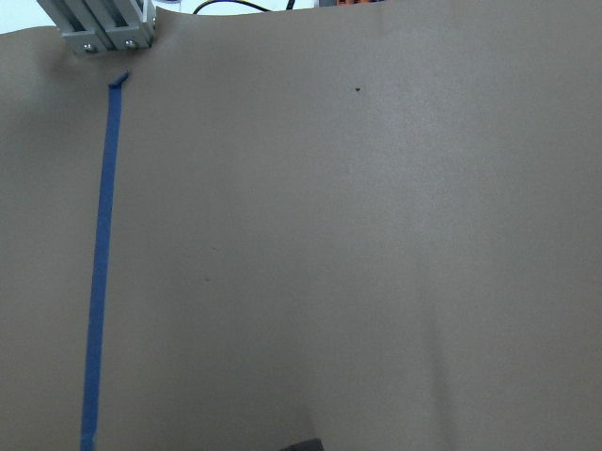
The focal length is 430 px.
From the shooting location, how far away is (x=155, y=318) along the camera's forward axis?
0.29 m

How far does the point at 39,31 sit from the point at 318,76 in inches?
9.33

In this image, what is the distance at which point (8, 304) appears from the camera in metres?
0.30

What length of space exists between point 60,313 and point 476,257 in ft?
0.92

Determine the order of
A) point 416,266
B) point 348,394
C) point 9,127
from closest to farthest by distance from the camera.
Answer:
1. point 348,394
2. point 416,266
3. point 9,127

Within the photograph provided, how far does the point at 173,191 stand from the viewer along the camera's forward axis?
12.31 inches

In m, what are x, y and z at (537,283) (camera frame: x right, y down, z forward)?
(0.151, 0.038, 0.279)

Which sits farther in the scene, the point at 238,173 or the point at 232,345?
the point at 238,173

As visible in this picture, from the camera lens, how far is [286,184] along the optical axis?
12.16 inches

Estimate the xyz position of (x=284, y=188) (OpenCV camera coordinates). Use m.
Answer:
(-0.013, -0.025, 0.308)

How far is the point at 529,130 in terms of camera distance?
12.19 inches

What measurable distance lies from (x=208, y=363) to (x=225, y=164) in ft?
0.45

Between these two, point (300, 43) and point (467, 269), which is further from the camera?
point (300, 43)

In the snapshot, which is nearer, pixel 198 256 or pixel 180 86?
pixel 198 256

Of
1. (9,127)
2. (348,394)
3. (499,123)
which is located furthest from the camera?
(9,127)

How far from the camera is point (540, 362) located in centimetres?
26.4

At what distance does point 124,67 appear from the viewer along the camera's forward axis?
1.133 feet

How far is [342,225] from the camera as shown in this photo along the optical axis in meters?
0.30

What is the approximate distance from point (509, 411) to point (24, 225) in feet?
1.13

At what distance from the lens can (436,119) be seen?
0.32 m

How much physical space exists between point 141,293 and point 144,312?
13mm

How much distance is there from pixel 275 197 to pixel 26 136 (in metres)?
0.20

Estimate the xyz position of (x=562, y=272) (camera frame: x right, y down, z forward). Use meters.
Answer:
(0.168, 0.031, 0.279)
